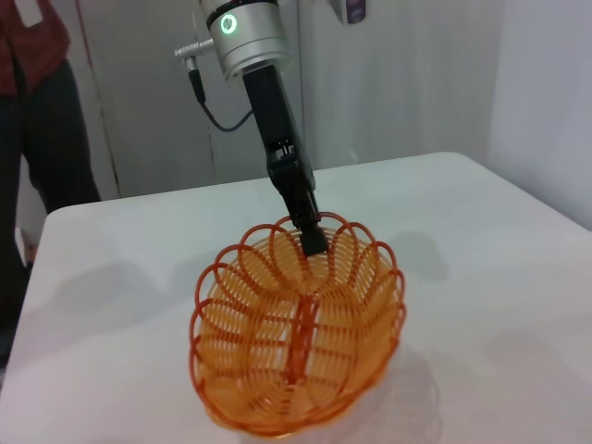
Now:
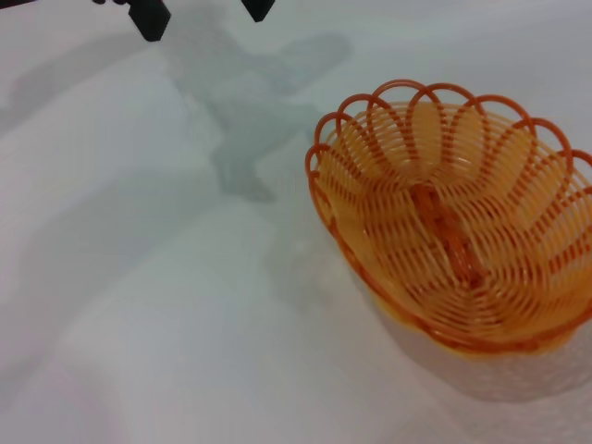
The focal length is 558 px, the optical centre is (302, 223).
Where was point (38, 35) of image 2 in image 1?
[113, 228]
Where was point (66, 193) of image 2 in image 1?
[119, 375]
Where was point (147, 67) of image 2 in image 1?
[201, 267]
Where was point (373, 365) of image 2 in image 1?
out of view
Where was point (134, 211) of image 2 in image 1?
[175, 398]
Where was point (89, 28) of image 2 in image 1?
[156, 226]
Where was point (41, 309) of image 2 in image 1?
out of view
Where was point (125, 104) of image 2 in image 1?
[179, 298]
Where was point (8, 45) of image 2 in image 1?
[87, 235]
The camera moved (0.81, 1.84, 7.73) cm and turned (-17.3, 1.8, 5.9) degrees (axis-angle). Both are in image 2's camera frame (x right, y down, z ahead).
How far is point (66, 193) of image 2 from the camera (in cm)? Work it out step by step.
Same point in image 1: (119, 375)
Lens distortion: small
With the camera's turn undone = (119, 375) rotated by (17.3, -1.8, -5.9) degrees = (115, 222)
Disparity in x = 115 - 66 = 49 px
Pixels from centre = 115 - 302 = -187 px
Depth = (focal length * move right - pixels from centre * move ahead) / disparity = (558 * 0.81 - (-187) * 7.73) / 49 = (451.98 - (-1445.51)) / 49 = 1897.49 / 49 = 38.7 cm
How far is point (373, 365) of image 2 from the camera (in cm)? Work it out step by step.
Same point in image 1: out of view, so can't triangulate
Depth by eye ~ 28.1 cm
